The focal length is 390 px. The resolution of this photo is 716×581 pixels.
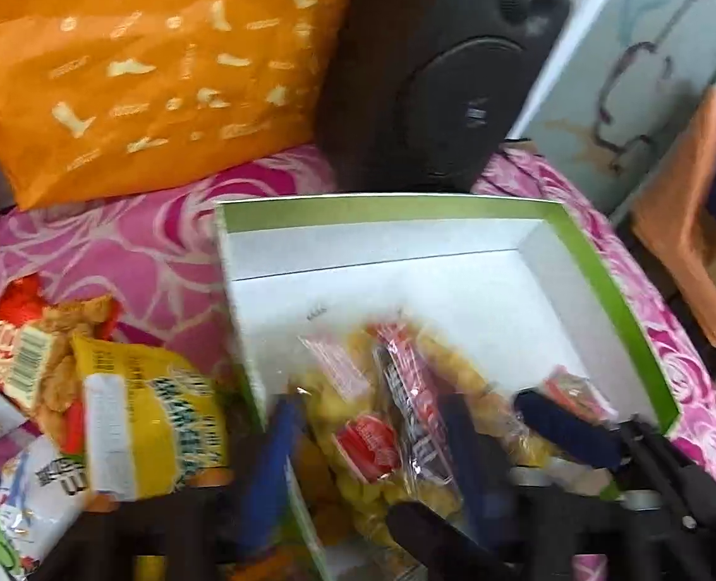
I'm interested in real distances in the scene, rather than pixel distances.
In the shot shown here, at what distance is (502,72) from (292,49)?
147 millimetres

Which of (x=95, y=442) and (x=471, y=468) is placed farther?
(x=95, y=442)

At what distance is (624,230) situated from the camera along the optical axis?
1.050 meters

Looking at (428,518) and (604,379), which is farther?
(604,379)

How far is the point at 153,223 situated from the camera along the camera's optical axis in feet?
0.770

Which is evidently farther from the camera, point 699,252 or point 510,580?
point 699,252

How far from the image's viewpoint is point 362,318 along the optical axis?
0.816 ft

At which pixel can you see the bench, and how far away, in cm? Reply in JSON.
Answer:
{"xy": [127, 244], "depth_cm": 22.0}

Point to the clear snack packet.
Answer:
(387, 427)

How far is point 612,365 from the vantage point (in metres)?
0.268

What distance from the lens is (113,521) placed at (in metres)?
0.062

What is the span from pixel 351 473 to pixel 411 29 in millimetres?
232

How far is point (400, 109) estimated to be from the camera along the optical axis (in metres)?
0.222

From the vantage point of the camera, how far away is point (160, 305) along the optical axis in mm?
209

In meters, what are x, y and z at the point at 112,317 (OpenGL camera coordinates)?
(-0.126, -0.013, -0.171)

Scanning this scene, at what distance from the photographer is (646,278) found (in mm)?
437

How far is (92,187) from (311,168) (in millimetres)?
180

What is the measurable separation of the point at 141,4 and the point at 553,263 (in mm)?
365

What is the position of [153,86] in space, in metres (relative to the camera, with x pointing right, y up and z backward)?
(-0.122, 0.122, -0.186)
